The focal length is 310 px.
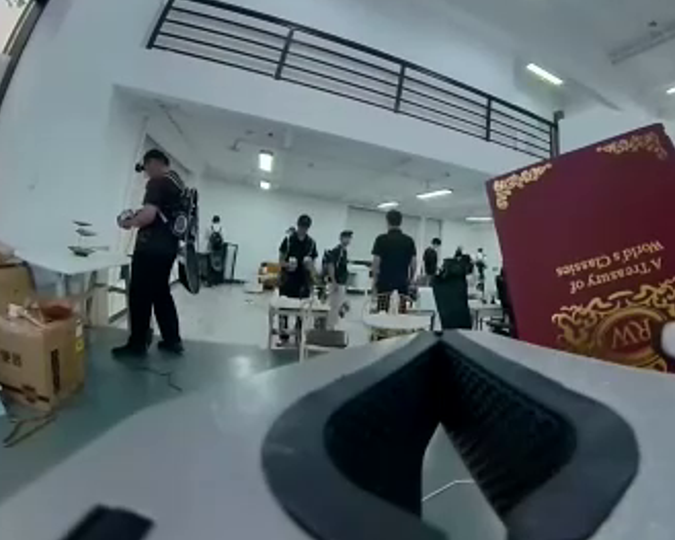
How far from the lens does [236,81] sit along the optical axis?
306.2 cm

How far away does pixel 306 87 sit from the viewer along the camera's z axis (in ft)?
10.564

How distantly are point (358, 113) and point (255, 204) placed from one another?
203.03 inches

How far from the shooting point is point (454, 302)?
2.395 meters

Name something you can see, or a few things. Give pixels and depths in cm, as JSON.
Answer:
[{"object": "book", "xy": [614, 245], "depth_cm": 16.1}]

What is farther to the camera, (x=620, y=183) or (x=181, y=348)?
(x=181, y=348)

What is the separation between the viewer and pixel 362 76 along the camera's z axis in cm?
349.2

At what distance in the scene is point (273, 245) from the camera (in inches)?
324.54

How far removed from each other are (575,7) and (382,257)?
5904 millimetres

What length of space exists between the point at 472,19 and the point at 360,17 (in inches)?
77.58

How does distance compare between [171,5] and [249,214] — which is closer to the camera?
[171,5]

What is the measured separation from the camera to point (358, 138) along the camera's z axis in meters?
3.421

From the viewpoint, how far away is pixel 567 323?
0.187 meters

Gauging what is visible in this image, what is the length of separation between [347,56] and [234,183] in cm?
525.9

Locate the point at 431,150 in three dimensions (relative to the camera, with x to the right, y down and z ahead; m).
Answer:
(1.181, -1.519, 3.651)

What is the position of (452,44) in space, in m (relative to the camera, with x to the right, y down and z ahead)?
(1.681, -3.565, 3.799)

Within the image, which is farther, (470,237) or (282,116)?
(470,237)

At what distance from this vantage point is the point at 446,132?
3.674m
